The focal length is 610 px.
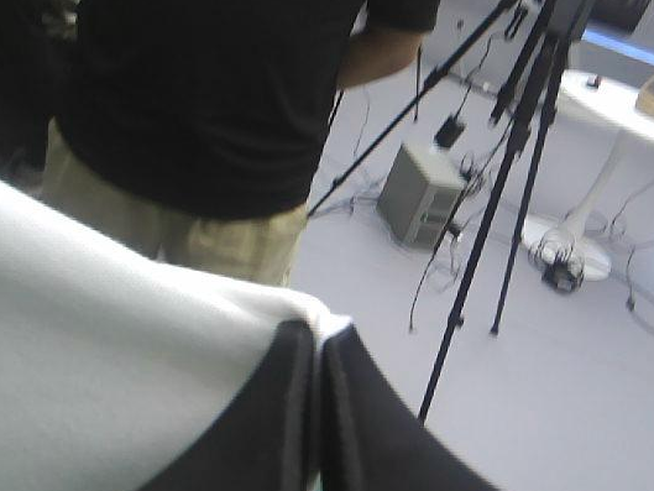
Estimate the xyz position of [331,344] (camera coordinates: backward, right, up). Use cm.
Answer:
(-10.7, 0.1, -1.7)

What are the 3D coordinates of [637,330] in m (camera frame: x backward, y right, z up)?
(-2.385, 1.167, -0.317)

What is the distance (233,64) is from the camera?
2.112ft

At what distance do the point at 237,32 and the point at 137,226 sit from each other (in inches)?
11.51

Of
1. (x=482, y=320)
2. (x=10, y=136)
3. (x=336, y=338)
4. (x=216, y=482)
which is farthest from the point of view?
(x=482, y=320)

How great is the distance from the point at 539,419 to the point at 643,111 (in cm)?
125.4

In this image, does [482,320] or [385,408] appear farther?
[482,320]

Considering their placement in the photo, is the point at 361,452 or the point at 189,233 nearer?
the point at 361,452

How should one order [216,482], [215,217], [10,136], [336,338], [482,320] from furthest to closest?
[482,320]
[10,136]
[215,217]
[336,338]
[216,482]

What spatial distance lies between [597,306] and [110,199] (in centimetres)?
216.0

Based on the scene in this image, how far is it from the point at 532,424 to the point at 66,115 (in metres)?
1.53

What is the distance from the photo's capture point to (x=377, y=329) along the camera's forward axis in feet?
6.29

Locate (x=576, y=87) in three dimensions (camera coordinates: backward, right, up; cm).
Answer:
(-236.6, 96.2, 61.2)

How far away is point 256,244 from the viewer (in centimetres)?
78.3

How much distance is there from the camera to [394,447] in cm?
7.8

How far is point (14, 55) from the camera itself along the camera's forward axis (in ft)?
4.49

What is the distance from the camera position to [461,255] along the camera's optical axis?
95.93 inches

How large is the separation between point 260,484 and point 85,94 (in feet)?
2.38

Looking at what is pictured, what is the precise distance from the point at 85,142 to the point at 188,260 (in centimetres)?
19.2

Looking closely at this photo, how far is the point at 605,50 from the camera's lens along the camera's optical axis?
360.6cm

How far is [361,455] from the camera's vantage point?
7.6cm

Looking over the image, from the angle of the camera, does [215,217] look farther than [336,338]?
Yes

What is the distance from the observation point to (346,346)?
0.11m
